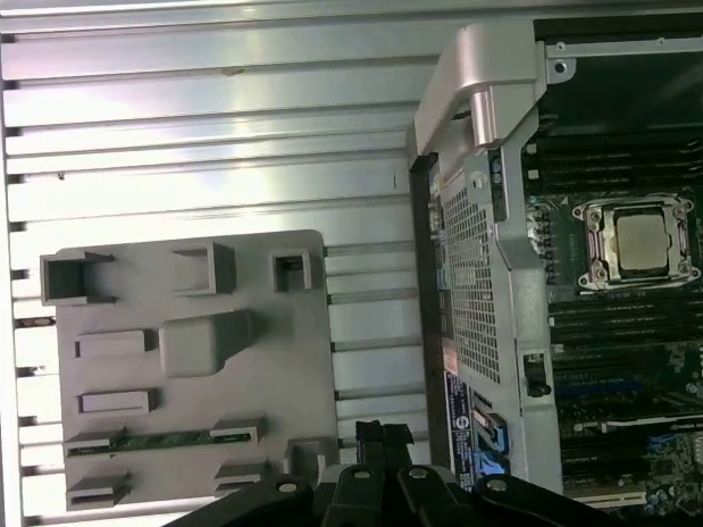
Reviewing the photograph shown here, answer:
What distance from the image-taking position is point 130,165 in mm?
374

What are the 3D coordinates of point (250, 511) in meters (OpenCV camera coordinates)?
(-0.023, 0.056, 0.099)

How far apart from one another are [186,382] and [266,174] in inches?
7.12

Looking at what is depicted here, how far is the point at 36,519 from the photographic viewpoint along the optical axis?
35.8 centimetres

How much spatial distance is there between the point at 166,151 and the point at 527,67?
28.8 centimetres

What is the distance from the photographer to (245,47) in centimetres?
38.2

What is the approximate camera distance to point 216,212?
0.374 meters

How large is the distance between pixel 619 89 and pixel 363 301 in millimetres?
229

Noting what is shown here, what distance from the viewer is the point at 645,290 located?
1.183ft

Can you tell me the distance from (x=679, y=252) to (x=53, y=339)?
0.514 m

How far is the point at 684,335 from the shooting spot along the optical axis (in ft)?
1.178

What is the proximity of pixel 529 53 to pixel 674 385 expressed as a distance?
304 millimetres

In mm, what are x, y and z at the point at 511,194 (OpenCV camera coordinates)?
(80, -34, 225)

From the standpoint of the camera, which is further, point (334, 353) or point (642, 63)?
point (334, 353)

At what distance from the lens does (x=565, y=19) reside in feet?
0.702

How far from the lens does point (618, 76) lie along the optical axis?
0.248 m

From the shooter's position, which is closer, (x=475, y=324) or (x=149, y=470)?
(x=475, y=324)

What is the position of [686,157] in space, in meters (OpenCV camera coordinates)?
(0.275, -0.087, 0.365)

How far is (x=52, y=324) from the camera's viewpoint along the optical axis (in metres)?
0.370

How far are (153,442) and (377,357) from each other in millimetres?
189

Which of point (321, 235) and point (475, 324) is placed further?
point (321, 235)
